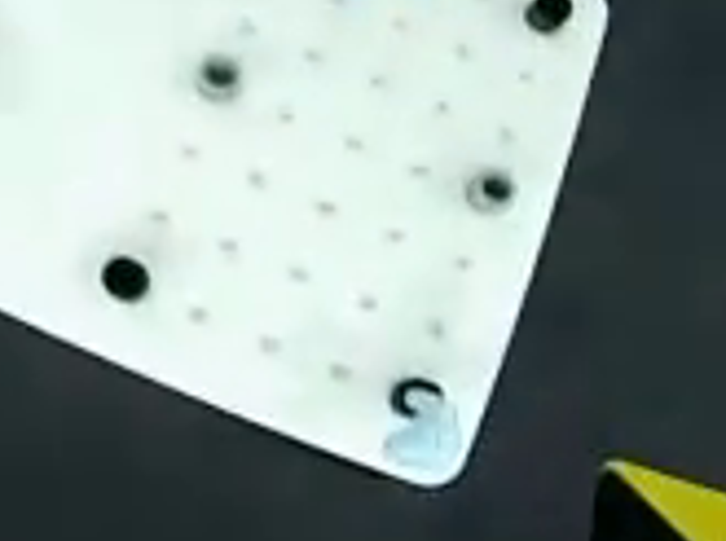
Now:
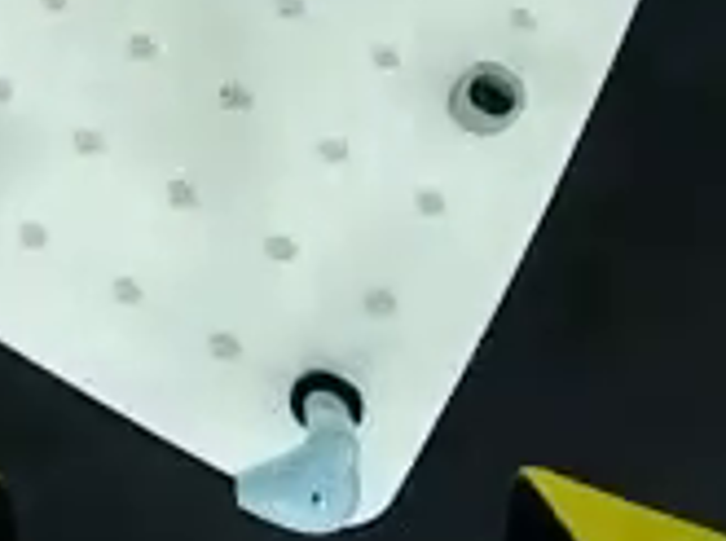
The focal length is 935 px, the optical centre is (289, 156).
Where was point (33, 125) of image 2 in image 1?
[188, 239]
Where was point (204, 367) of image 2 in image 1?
[327, 387]
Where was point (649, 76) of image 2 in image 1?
[592, 162]
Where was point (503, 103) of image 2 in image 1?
[503, 193]
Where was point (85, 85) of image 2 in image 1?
[222, 208]
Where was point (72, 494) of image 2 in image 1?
[243, 494]
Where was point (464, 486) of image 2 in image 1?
[509, 450]
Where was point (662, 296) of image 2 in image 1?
[620, 307]
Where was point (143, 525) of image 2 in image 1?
[296, 509]
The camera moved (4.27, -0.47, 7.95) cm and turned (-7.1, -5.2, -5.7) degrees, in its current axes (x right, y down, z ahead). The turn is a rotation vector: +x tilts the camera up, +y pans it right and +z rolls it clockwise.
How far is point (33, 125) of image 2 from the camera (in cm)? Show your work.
Same point in image 1: (188, 239)
Lens distortion: too large to triangulate
Depth by eye: about 16.8 cm
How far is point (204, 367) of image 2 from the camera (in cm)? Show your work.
Same point in image 1: (327, 387)
Lens distortion: small
With the camera's turn undone = (327, 387) rotated by (7.1, 5.2, 5.7) degrees = (394, 275)
Parallax in x = 394 - 204 = 190 px
Pixels from centre = 394 - 289 = 105 px
Depth = (focal length * move right - pixels from centre * move ahead) / parallax = (935 * 4.27 - 105 * 7.95) / 190 = (3992.45 - 834.75) / 190 = 3157.7 / 190 = 16.6 cm
